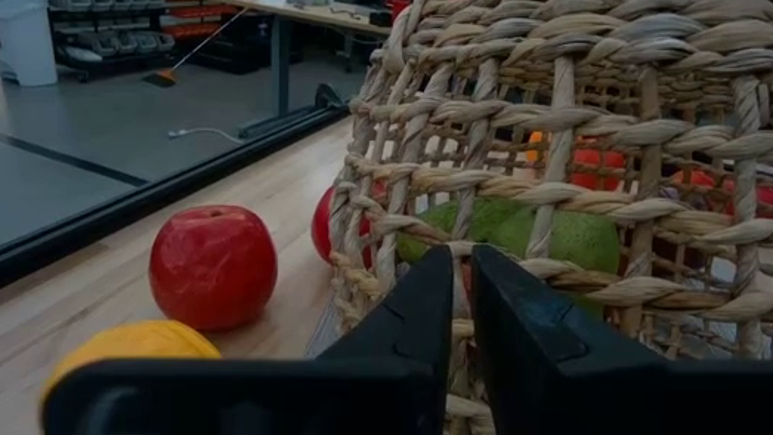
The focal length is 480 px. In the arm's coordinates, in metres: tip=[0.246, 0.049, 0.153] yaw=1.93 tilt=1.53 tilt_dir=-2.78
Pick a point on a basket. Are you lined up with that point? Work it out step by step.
Basket: at (744, 129)
Spot straight below the gripper: below the image
Offset right in the image: about 0.054 m
Offset up in the image: about 0.005 m
Image right, in the arm's axes = (cos(yaw), sin(yaw)) = (cos(1.93), sin(1.93)) = (-0.352, 0.936)
Image up, in the arm's axes = (-sin(yaw), cos(yaw)) = (-0.936, -0.352)
Move = offset right * image right + offset up * image up = 0.054 * (-0.352, 0.936) + 0.005 * (-0.936, -0.352) = (-0.024, 0.049) m
Target = tip + move = (0.246, 0.049) + (-0.024, 0.049) = (0.222, 0.098) m
Distance to move = sqrt((-0.024)^2 + 0.049^2) = 0.055 m
Lined up (within 0.02 m)? 0.055 >= 0.02, so no
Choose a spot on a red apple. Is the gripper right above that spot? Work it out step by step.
Red apple: at (212, 259)
Spot straight below the gripper: below the image
Offset right in the image: about -0.130 m
Offset up in the image: about 0.164 m
Image right, in the arm's axes = (cos(yaw), sin(yaw)) = (cos(1.93), sin(1.93)) = (-0.352, 0.936)
Image up, in the arm's axes = (-sin(yaw), cos(yaw)) = (-0.936, -0.352)
Move = offset right * image right + offset up * image up = -0.130 * (-0.352, 0.936) + 0.164 * (-0.936, -0.352) = (-0.108, -0.179) m
Target = tip + move = (0.246, 0.049) + (-0.108, -0.179) = (0.138, -0.130) m
Distance to move = sqrt((-0.108)^2 + (-0.179)^2) = 0.209 m
Lined up (within 0.02 m)? 0.209 >= 0.02, so no
